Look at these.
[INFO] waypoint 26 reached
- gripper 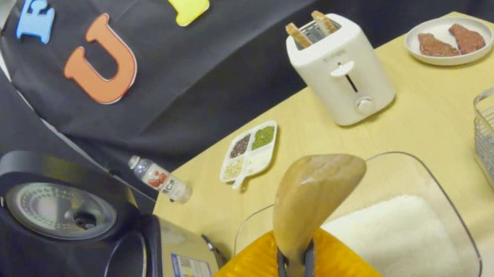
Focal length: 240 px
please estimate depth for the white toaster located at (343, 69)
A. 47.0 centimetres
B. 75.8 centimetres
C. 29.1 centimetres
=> C
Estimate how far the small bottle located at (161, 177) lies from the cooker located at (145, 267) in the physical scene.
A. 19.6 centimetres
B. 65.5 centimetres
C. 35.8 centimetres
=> C
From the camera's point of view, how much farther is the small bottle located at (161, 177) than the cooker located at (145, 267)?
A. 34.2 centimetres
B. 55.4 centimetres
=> A
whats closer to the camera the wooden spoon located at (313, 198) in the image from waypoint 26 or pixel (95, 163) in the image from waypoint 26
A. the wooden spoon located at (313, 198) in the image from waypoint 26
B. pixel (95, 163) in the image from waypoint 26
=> A
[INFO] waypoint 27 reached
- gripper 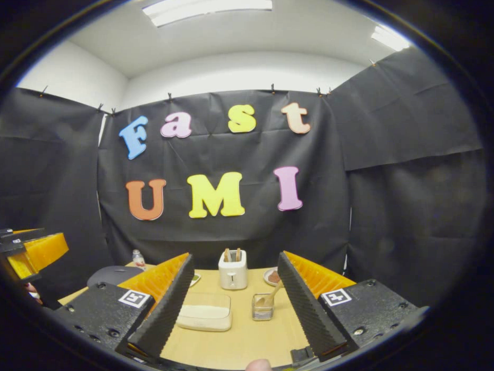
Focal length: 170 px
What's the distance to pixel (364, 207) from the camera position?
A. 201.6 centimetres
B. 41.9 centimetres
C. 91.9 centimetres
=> C
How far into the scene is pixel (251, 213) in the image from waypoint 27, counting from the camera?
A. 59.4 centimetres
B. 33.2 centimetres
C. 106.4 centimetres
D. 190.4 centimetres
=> C
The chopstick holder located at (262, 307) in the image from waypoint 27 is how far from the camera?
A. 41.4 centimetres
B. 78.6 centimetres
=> A
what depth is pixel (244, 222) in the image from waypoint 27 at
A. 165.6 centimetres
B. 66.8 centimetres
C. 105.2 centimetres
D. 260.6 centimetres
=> C
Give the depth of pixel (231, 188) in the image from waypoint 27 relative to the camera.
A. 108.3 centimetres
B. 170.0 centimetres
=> A
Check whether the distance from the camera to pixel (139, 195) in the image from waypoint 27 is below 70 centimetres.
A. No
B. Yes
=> A
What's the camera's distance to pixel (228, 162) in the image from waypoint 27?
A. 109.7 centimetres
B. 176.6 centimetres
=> A
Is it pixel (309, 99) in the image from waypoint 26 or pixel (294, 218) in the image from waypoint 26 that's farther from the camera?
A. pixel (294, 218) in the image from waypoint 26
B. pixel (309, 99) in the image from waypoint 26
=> B
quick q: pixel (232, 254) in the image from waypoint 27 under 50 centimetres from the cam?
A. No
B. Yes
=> A
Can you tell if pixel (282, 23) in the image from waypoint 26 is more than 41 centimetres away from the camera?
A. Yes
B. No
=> A
